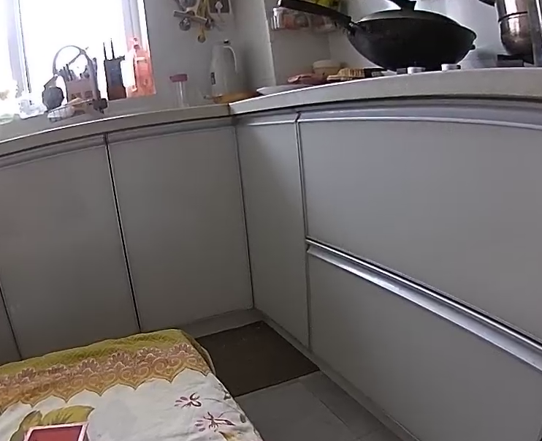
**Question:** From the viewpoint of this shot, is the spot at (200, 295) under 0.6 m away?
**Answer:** No.

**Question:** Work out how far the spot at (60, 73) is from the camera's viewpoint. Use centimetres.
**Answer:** Approximately 168.0 cm.

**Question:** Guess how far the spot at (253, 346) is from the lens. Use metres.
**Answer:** Approximately 1.449 m.

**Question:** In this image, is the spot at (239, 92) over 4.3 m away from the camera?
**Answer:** No.

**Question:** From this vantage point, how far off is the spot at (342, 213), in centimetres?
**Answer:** Approximately 98.2 cm.

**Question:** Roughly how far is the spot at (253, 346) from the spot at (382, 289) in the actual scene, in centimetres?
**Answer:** Approximately 68.8 cm.

